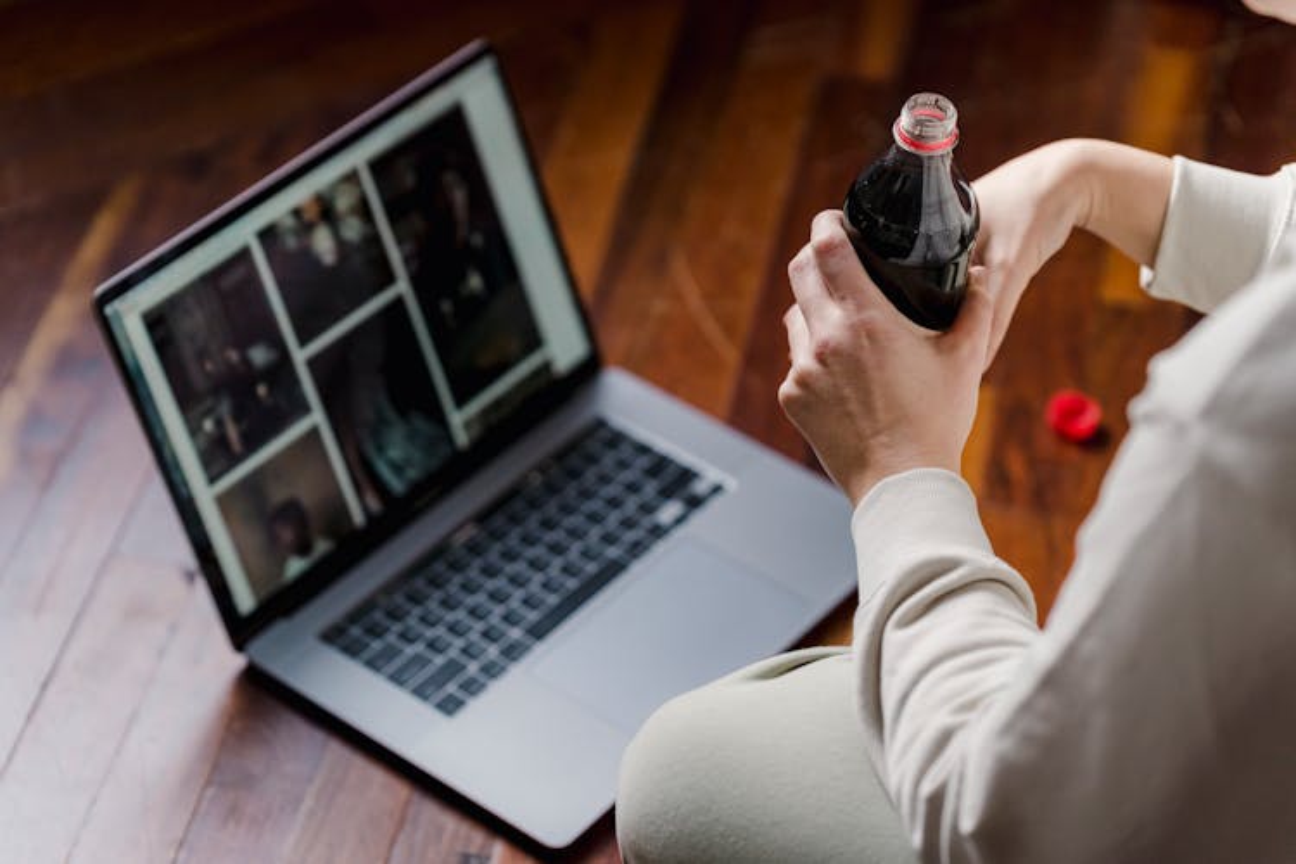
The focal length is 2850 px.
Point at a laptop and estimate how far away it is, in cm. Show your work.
Pixel: (455, 465)
Opposite edges: (234, 203), (655, 707)
Size in the image = √((655 - 234)² + (707 - 203)²) = 657 px
Actual size ≈ 36.4 cm
Distance = focal length · actual size / size in the image = 2850 · 36.4 / 657 = 157.9 cm
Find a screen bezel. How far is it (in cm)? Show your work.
Pixel: (457, 465)
Opposite edges: (228, 631), (477, 40)
Size in the image = √((477 - 228)² + (631 - 40)²) = 641 px
Actual size ≈ 35.5 cm
Distance = focal length · actual size / size in the image = 2850 · 35.5 / 641 = 157.8 cm
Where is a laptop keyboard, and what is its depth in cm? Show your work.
Pixel: (520, 565)
Opposite edges: (375, 669), (673, 458)
Size in the image = √((673 - 375)² + (669 - 458)²) = 365 px
Actual size ≈ 20.5 cm
Distance = focal length · actual size / size in the image = 2850 · 20.5 / 365 = 160.1 cm
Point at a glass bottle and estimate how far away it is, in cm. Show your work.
Pixel: (916, 215)
Opposite edges: (916, 95), (918, 324)
Size in the image = √((918 - 916)² + (324 - 95)²) = 229 px
Actual size ≈ 10.4 cm
Distance = focal length · actual size / size in the image = 2850 · 10.4 / 229 = 129.4 cm
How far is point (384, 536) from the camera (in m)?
1.620
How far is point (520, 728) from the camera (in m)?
1.525
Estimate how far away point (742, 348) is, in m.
1.766
